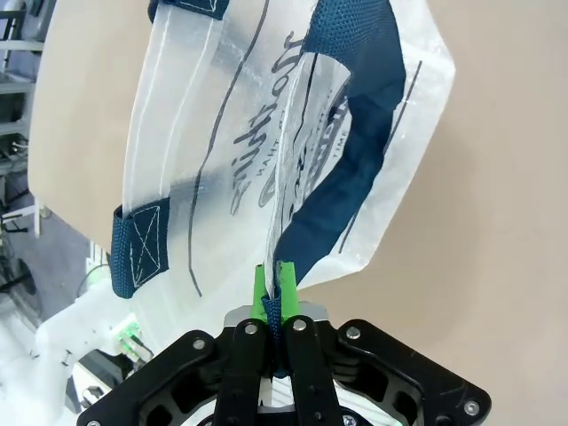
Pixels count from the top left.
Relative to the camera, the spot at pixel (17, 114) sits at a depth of 1392 millimeters.
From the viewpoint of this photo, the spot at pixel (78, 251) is 1667 millimeters away.
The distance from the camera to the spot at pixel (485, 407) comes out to 63 millimeters.
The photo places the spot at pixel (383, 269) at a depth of 348 millimeters.
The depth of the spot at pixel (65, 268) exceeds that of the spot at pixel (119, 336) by 1103 millimeters.
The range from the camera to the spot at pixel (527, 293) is 295 millimeters.
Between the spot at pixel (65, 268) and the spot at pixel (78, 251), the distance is 259 millimeters.
